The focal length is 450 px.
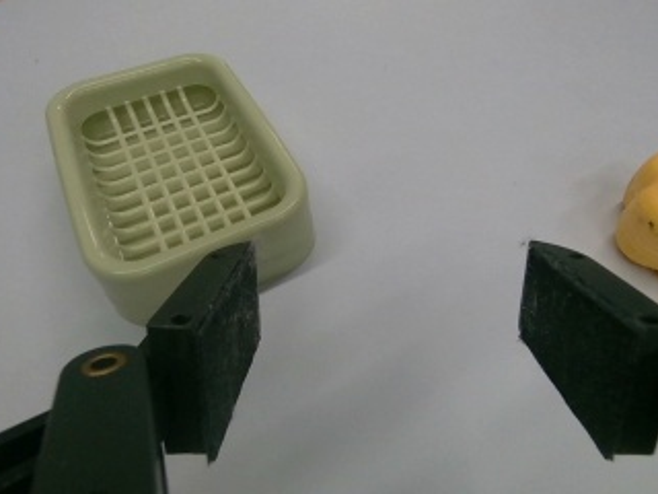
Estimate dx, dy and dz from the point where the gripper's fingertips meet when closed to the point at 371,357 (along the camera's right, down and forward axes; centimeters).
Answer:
(0.3, 3.4, 5.4)

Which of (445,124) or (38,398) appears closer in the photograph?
(38,398)

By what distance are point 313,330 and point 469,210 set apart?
94 millimetres

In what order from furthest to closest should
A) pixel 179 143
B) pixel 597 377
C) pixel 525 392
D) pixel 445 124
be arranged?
pixel 445 124 → pixel 179 143 → pixel 525 392 → pixel 597 377

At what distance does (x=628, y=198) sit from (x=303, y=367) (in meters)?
0.162

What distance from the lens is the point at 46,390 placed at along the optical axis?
0.530ft

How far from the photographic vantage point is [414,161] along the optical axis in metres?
0.227

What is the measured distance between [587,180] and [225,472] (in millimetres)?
210

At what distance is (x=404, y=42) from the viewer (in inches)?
11.48

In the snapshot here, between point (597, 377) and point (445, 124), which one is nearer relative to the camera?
point (597, 377)

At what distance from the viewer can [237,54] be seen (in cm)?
28.3

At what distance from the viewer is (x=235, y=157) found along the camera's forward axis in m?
0.205

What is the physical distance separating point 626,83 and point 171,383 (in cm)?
31.1

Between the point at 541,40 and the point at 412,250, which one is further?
the point at 541,40

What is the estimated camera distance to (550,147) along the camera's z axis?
0.234m

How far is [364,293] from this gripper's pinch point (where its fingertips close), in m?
0.071

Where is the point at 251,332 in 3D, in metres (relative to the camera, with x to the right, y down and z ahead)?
(-0.017, 0.019, 0.099)

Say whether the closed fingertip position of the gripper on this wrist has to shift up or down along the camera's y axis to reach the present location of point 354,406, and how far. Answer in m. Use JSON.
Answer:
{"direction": "down", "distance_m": 0.049}

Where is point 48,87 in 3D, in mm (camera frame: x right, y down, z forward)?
(-163, -93, 264)

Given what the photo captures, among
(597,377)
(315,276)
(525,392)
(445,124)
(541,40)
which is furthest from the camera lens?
(541,40)

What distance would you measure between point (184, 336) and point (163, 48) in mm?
271

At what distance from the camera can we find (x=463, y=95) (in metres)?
0.259

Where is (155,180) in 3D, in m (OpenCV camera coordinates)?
(-0.078, -0.030, 0.203)

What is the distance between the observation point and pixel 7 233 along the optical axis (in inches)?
7.94

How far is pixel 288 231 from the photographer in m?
0.171

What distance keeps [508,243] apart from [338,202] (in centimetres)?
8.0

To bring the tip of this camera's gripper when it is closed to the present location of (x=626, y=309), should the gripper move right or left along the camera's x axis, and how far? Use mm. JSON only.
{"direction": "right", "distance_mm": 35}
